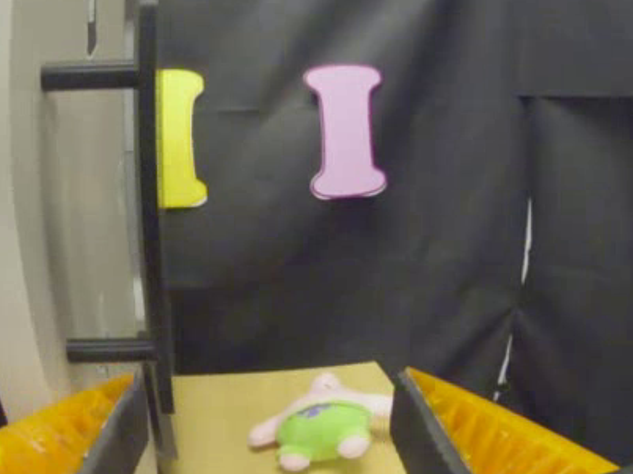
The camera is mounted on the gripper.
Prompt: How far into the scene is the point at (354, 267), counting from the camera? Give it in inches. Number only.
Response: 38.4

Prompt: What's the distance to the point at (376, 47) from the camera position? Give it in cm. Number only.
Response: 88.3

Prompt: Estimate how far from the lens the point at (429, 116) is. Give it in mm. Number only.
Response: 931

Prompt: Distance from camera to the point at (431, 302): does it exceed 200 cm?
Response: No

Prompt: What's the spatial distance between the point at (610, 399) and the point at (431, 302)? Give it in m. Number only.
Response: 0.461

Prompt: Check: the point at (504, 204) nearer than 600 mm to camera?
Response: No

